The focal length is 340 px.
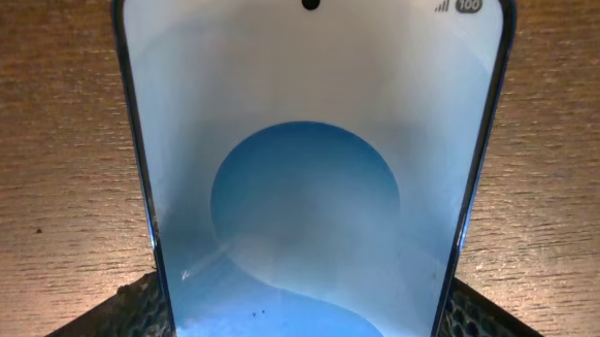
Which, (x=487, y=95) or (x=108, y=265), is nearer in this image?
(x=487, y=95)

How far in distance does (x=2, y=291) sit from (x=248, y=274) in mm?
80

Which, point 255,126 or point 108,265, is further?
point 108,265

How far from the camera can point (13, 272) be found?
0.329ft

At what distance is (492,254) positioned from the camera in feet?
0.298

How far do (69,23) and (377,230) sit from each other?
8.3 centimetres

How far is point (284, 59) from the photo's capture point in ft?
0.214

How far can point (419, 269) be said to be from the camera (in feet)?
0.265

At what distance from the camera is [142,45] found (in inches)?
2.59

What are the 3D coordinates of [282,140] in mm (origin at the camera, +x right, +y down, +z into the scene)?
(-4, -6, 71)

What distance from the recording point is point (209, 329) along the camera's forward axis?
91 mm

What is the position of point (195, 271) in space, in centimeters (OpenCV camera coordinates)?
(-2.7, 2.6, 8.5)

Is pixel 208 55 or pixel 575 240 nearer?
pixel 208 55

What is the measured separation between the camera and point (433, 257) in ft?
0.260

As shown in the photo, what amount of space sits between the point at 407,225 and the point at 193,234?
0.051 metres

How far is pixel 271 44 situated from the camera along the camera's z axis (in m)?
0.064

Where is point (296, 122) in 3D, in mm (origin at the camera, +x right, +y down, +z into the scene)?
(-1, -10, 70)

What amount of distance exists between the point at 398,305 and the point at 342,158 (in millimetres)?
43

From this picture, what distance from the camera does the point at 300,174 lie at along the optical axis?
0.074m

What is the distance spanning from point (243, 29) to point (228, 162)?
27 millimetres

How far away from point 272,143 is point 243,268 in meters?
0.034
